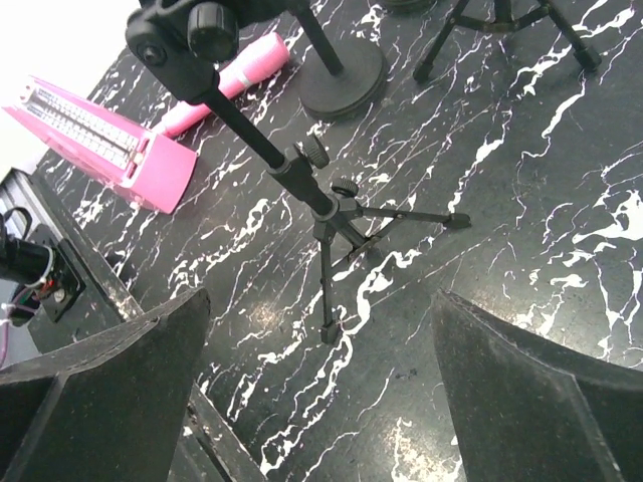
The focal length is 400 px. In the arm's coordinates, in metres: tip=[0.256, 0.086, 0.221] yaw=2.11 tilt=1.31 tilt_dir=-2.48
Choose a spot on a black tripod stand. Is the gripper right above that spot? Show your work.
Black tripod stand: at (505, 24)
Going straight down, the gripper lands at: (428, 361)
Error right in the image ≈ 0.112 m
Error up in the image ≈ 0.295 m
Image right, in the arm's axes = (cos(yaw), sin(yaw)) = (cos(2.11), sin(2.11)) = (-0.513, 0.858)
Image up, in the arm's axes = (-sin(yaw), cos(yaw)) = (-0.858, -0.513)
Move = error right * image right + error up * image up = 0.112 * (-0.513, 0.858) + 0.295 * (-0.858, -0.513) = (-0.311, -0.055) m
New position = tip + move = (0.256, 0.086) + (-0.311, -0.055) = (-0.055, 0.031) m
Length of the move = sqrt((-0.311)^2 + (-0.055)^2) = 0.316 m
Lined up (within 0.02 m)? 0.316 >= 0.02, so no
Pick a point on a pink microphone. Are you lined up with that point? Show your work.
Pink microphone: at (266, 54)
Going straight down, the gripper lands at: (428, 361)
Error right in the image ≈ -0.151 m
Error up in the image ≈ 0.375 m
Image right, in the arm's axes = (cos(yaw), sin(yaw)) = (cos(2.11), sin(2.11)) = (-0.513, 0.858)
Image up, in the arm's axes = (-sin(yaw), cos(yaw)) = (-0.858, -0.513)
Move = error right * image right + error up * image up = -0.151 * (-0.513, 0.858) + 0.375 * (-0.858, -0.513) = (-0.244, -0.322) m
New position = tip + move = (0.256, 0.086) + (-0.244, -0.322) = (0.012, -0.236) m
Length of the move = sqrt((-0.244)^2 + (-0.322)^2) = 0.404 m
Lined up (within 0.02 m)? 0.404 >= 0.02, so no
